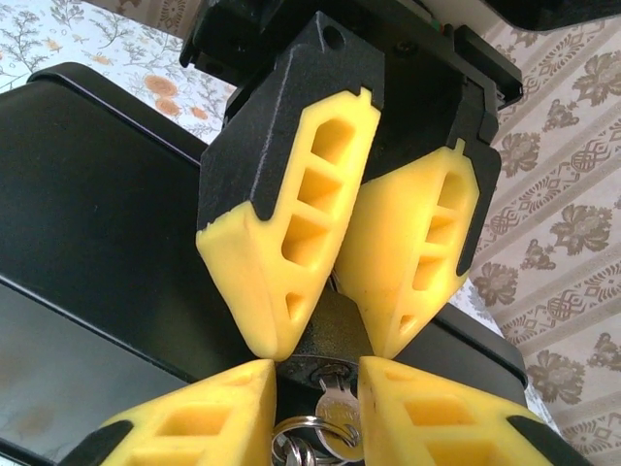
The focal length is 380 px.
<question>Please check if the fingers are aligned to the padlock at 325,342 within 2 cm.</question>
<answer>yes</answer>
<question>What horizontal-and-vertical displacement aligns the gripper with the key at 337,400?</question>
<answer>right: 0.5 cm, down: 0.4 cm</answer>
